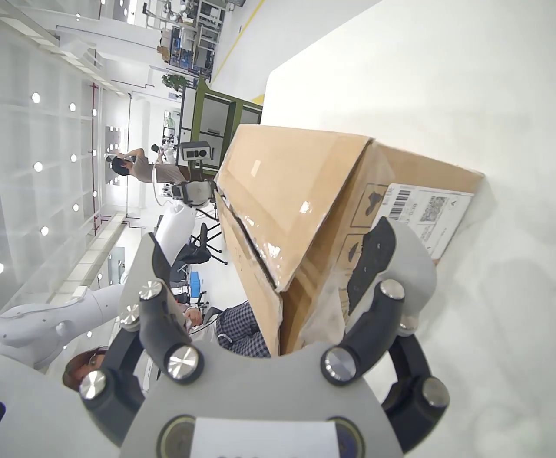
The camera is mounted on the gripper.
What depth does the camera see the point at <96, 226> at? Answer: 18.3 feet
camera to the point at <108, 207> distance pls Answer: 18.5 feet
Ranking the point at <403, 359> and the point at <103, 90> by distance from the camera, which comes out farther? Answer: The point at <103, 90>
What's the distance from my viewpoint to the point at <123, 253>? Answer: 17.9 feet
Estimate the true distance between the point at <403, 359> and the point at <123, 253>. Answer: 21.9 feet
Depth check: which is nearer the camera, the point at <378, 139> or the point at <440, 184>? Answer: The point at <440, 184>
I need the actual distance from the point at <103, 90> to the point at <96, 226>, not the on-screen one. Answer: 12.3 feet
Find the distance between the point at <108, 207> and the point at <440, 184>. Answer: 23.1 feet
